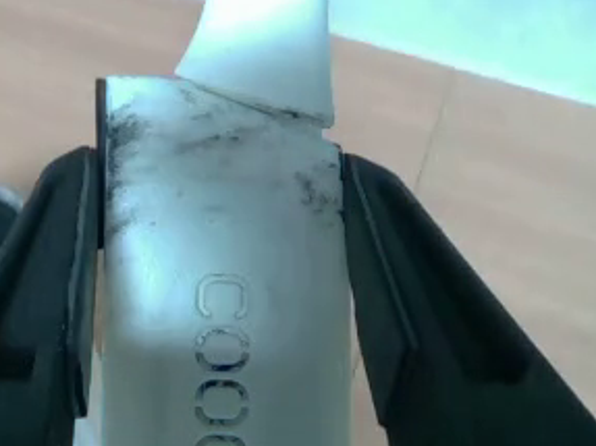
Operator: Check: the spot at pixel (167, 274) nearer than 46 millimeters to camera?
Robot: no
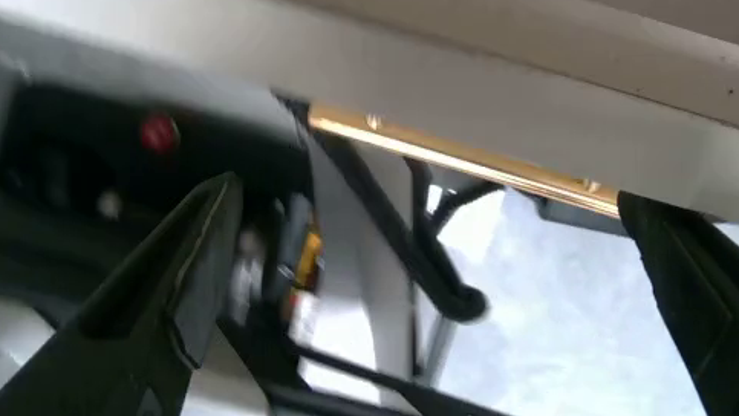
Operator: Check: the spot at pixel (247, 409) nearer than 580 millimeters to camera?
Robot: yes
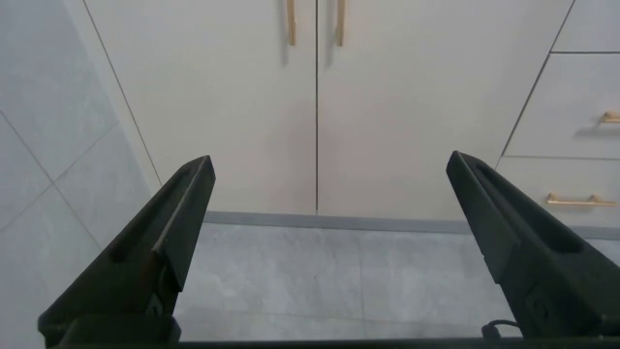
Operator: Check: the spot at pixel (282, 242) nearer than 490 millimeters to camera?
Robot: no
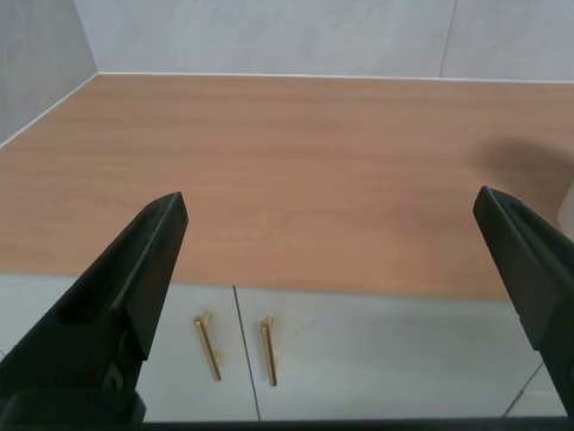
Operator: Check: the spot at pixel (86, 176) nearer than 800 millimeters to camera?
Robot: yes
